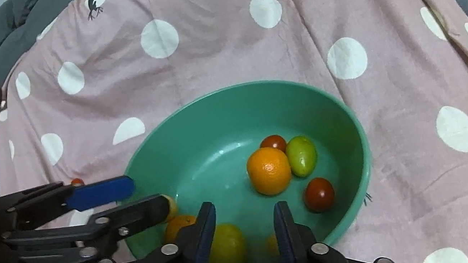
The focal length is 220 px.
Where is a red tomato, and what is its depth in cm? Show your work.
Pixel: (318, 195)
Opposite edges: (319, 177), (319, 212)
Span in pixels = 212 - 177 = 35 px
True span ~ 3.0 cm
Depth = focal length * true span / span in pixels = 220 * 3.0 / 35 = 18.9 cm
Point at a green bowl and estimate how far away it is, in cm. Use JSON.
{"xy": [192, 159], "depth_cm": 25.3}
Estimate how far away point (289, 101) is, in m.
0.22
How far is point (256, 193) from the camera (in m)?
0.22
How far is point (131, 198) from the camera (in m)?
0.18
